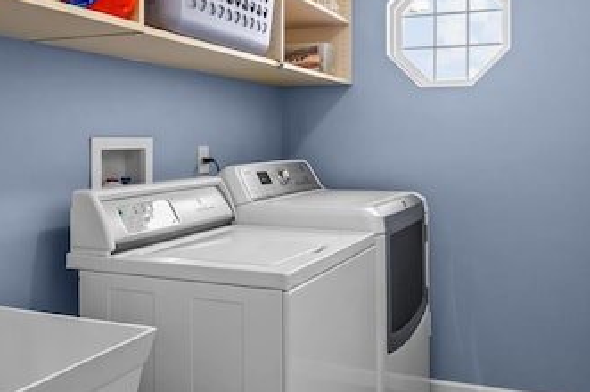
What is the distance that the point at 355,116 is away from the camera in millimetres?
3048

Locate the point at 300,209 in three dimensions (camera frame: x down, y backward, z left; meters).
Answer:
(0.04, -2.25, -0.02)

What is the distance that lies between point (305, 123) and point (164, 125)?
1.03 m

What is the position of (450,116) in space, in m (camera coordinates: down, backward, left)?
(-0.38, -2.85, -0.74)

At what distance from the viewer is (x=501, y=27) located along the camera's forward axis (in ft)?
9.06

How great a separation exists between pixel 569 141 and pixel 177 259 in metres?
1.86

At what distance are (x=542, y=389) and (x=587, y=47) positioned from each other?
156 cm

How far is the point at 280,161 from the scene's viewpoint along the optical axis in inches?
116

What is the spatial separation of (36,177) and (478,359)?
6.96 feet

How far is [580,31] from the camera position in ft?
8.42

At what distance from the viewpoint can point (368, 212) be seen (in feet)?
7.07

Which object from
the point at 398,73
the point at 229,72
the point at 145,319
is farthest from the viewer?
the point at 398,73

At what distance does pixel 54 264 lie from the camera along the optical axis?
1885 mm

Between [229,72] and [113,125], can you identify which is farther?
[229,72]

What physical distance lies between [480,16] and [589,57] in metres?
0.54

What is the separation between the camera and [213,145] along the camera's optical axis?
2.58 meters

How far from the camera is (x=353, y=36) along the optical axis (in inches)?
119

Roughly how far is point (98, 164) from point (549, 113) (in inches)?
75.5

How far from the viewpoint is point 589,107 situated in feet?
8.49

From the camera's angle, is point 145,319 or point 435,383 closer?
point 145,319

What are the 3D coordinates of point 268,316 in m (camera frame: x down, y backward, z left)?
(0.29, -1.54, 0.06)

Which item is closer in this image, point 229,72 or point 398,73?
point 229,72

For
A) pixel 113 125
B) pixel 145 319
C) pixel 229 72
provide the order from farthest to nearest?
pixel 229 72 → pixel 113 125 → pixel 145 319
